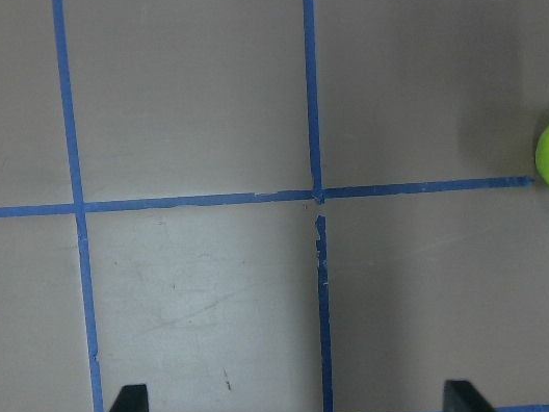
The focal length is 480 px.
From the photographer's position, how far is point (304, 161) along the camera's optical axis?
473 millimetres

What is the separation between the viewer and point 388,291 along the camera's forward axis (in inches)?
19.22

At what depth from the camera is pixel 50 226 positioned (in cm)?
47.3

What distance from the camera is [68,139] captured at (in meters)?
0.465

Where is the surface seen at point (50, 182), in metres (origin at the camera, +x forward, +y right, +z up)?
(0.468, -0.221, 0.023)

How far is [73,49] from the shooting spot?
45.6 centimetres

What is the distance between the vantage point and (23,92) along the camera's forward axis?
1.505 ft

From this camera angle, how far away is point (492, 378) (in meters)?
0.500

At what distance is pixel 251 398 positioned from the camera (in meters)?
0.496

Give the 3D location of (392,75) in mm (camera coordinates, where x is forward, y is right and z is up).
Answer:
(467, 113, 125)

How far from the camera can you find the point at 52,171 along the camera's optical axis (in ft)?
1.533

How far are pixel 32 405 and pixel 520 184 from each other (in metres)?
0.546

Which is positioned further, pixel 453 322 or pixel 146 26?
pixel 453 322

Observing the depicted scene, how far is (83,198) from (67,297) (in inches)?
4.06

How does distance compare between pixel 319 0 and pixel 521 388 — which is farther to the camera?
pixel 521 388

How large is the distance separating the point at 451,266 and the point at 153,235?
0.985ft

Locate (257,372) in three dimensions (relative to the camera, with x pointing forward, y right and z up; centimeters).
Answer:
(49.3, -1.8, -17.3)

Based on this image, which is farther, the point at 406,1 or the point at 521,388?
the point at 521,388

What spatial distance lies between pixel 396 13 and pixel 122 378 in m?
0.453

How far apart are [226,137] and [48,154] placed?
0.176 metres

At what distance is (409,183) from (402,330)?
0.490 ft
